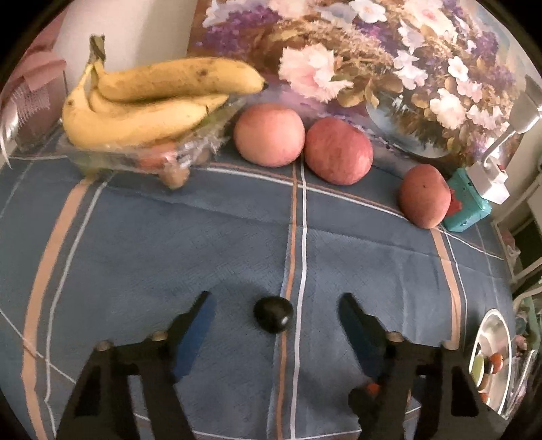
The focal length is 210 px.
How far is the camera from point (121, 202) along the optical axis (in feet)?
0.489

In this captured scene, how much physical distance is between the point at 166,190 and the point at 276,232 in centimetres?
10.5

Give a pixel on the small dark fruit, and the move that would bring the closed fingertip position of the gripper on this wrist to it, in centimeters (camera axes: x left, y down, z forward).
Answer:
(273,319), offset (0.0, 1.6, -0.7)

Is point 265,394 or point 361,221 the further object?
point 361,221

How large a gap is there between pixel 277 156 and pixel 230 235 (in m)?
0.090

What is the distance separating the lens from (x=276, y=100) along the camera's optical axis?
0.207 m

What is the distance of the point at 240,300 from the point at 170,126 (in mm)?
139

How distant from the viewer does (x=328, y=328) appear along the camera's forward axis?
0.459 ft

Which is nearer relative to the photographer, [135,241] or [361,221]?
[135,241]

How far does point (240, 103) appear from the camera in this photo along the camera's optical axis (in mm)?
170

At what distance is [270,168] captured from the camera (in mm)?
206

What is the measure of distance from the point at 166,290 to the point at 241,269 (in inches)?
2.23

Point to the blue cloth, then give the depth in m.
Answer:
[203,244], 0.150 m

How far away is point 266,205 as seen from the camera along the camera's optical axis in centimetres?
18.0

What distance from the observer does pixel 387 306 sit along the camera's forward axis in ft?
0.518

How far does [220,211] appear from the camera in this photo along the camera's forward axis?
16.7cm

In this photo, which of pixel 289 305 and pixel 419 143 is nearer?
pixel 289 305

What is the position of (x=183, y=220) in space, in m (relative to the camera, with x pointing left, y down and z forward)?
(0.073, -0.014, 0.156)

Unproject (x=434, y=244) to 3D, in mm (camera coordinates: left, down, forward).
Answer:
(-210, 9, 214)
